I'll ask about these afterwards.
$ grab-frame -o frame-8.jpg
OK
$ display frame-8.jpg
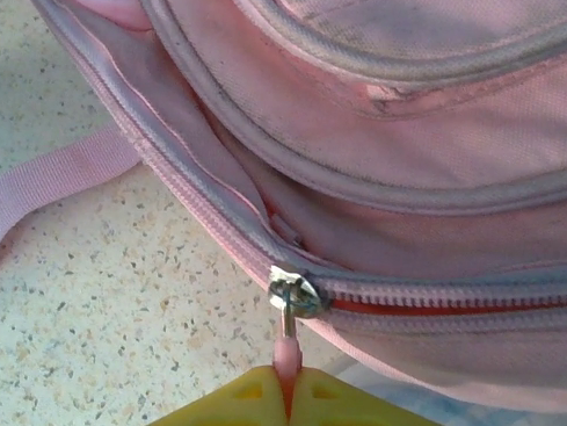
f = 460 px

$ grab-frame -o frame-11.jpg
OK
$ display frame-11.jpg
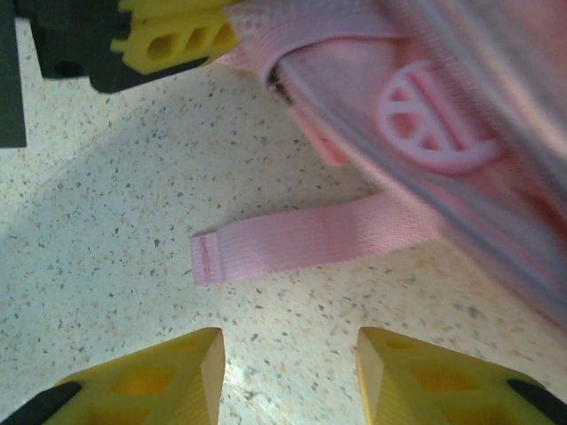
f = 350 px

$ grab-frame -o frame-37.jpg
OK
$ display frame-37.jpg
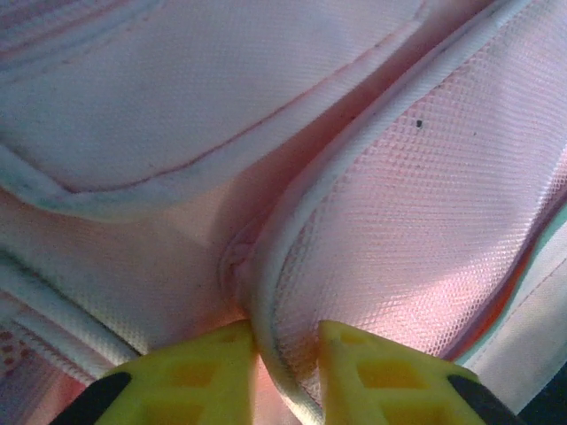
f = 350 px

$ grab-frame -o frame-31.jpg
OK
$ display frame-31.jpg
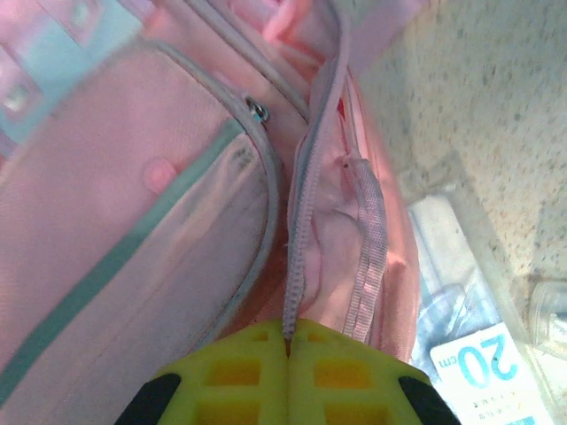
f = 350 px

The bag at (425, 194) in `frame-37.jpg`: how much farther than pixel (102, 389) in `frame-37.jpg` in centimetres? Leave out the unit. 3.5
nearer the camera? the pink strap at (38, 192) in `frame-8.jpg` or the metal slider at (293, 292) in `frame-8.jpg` metal slider
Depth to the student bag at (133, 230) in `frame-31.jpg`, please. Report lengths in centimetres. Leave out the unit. 18.3
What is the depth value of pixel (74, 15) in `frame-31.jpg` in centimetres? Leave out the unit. 20.3
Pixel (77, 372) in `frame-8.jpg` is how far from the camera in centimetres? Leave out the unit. 18.0
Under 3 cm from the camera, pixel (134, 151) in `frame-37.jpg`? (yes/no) no
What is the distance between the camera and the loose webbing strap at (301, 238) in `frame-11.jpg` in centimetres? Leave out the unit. 16.6
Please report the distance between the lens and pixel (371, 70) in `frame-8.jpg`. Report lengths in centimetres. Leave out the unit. 10.6
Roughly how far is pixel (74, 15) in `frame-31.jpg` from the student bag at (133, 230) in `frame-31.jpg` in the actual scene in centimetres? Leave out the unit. 13.6
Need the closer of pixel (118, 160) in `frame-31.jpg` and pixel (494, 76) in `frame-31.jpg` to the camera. pixel (118, 160) in `frame-31.jpg`
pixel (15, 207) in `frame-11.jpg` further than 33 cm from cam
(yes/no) no
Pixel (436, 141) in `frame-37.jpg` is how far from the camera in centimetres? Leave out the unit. 9.0
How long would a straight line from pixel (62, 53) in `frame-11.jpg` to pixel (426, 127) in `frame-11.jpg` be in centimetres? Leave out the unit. 8.9
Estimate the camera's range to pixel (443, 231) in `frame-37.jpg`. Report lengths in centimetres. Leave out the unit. 10.1
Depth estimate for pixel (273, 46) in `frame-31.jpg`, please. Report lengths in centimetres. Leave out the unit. 19.5
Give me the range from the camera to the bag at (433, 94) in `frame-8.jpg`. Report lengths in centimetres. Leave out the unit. 11.0
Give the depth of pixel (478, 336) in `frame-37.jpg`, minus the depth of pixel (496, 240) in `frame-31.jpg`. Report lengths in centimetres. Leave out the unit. -8.9
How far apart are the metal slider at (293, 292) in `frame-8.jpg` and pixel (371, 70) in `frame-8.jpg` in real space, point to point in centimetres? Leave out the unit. 5.4
